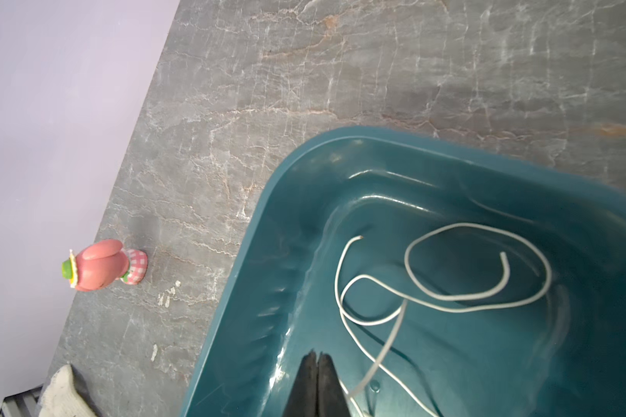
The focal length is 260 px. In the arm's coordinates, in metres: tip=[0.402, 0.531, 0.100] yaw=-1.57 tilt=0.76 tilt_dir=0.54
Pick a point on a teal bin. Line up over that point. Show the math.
Teal bin: at (553, 378)
Where the gripper would land: (367, 326)
Gap right in the picture ≈ 0.089 m
Gap up in the picture ≈ -0.015 m
Picture right, in the arm's axes = (cos(yaw), sin(yaw)) = (cos(-1.57), sin(-1.57)) = (0.001, -1.000)
Picture up, in the arm's axes = (-sin(yaw), cos(yaw)) = (1.000, 0.001)
Move = gap right × picture right + gap up × picture up = 0.089 × (0.001, -1.000) + (-0.015) × (1.000, 0.001) = (-0.015, -0.089) m
Goal = tip + move = (0.402, 0.531) + (-0.015, -0.089) = (0.387, 0.442) m
Distance to move = √((-0.015)² + (-0.089)²) = 0.090 m
Lined up already (within 0.02 m)? 0.090 ≥ 0.02, so no
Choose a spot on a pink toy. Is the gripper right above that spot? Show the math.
Pink toy: at (105, 263)
Where the gripper would land: (367, 326)
Gap right in the picture ≈ -0.233 m
Gap up in the picture ≈ 0.040 m
Picture right, in the arm's axes = (cos(yaw), sin(yaw)) = (cos(-1.57), sin(-1.57)) = (0.001, -1.000)
Picture up, in the arm's axes = (-sin(yaw), cos(yaw)) = (1.000, 0.001)
Move = gap right × picture right + gap up × picture up = -0.233 × (0.001, -1.000) + 0.040 × (1.000, 0.001) = (0.040, 0.233) m
Goal = tip + move = (0.402, 0.531) + (0.040, 0.233) = (0.442, 0.764) m
Distance to move = √(0.040² + 0.233²) = 0.236 m
Lined up (within 0.02 m)? 0.236 ≥ 0.02, so no
